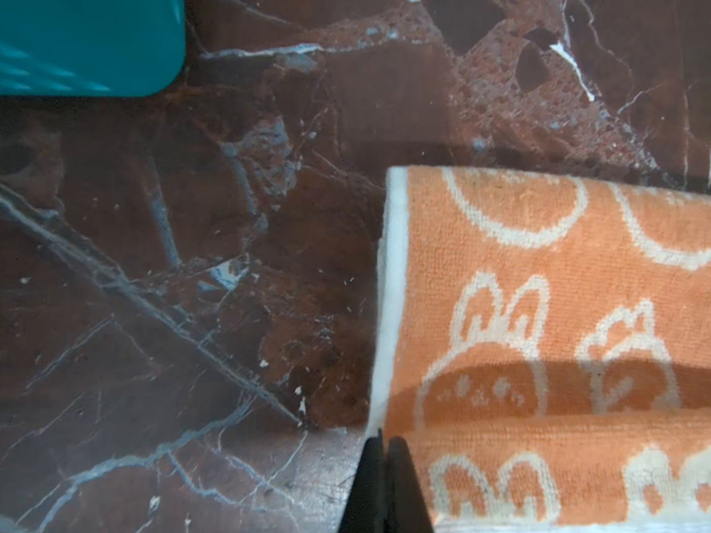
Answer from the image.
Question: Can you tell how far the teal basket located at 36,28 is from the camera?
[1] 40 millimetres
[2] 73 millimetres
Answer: [2]

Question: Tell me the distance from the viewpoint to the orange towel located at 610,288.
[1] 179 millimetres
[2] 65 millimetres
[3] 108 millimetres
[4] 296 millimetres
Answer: [3]

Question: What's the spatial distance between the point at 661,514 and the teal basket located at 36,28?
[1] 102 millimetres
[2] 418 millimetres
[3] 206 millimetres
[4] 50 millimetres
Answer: [3]

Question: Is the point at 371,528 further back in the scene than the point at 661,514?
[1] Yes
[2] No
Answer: [2]

